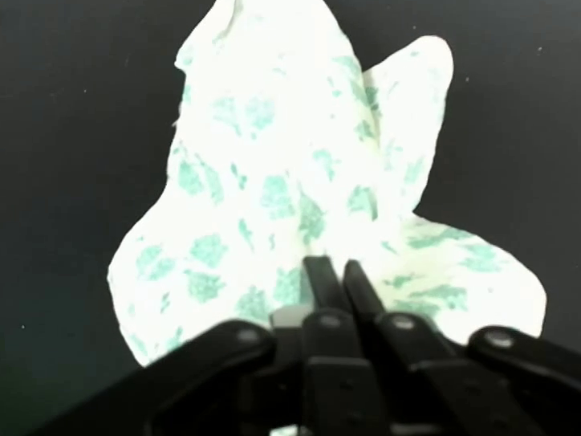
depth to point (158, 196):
0.339m
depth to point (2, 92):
0.309m
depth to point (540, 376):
0.115m
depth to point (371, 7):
0.290m
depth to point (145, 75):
0.305m
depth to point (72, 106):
0.312m
